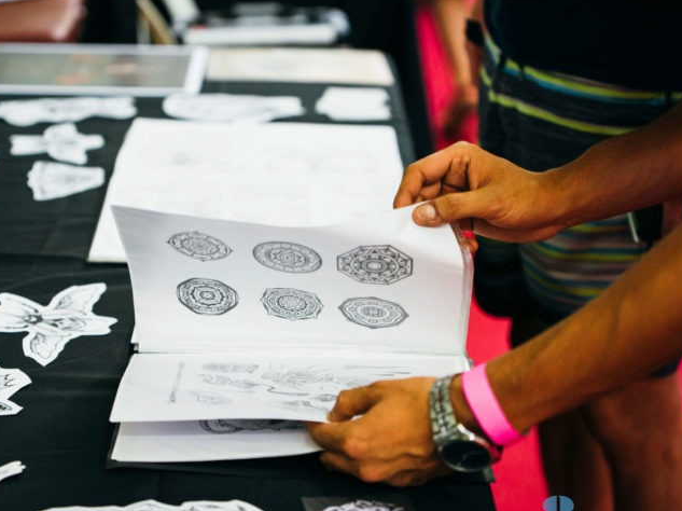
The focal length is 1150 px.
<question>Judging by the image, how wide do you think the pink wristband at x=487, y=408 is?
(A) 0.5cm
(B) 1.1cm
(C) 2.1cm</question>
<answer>C</answer>
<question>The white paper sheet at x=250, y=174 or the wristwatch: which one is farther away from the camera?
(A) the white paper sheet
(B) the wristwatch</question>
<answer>A</answer>
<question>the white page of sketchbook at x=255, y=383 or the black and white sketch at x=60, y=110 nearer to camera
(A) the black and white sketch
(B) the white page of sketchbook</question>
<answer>B</answer>
